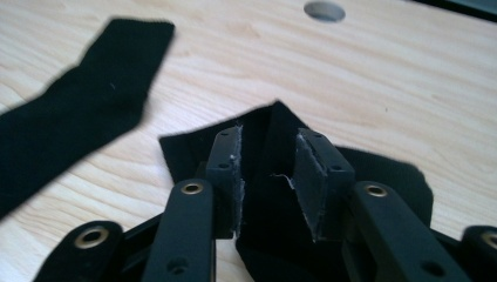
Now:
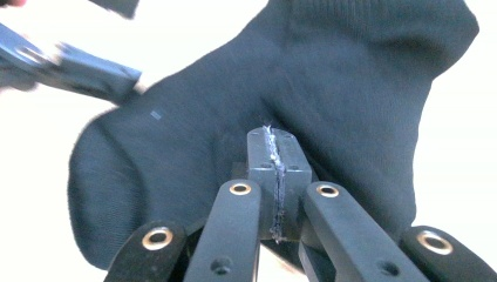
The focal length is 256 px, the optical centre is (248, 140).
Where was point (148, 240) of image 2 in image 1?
on the gripper
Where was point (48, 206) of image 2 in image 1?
out of view
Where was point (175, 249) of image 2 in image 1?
on the gripper
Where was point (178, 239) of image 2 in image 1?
on the gripper
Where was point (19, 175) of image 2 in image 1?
out of view
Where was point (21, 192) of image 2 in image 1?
out of view
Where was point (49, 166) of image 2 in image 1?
out of view
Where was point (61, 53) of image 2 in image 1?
out of view
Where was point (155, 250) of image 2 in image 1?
on the gripper
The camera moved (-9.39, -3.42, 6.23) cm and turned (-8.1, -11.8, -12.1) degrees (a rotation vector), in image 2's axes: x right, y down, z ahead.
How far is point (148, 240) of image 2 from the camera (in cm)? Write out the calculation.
Match in image 1: it moves with the camera, so can't triangulate
Depth by eye ≈ 5.8 cm
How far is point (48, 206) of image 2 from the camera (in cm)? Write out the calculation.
Match in image 1: out of view, so can't triangulate
Depth by eye ≈ 11.7 cm
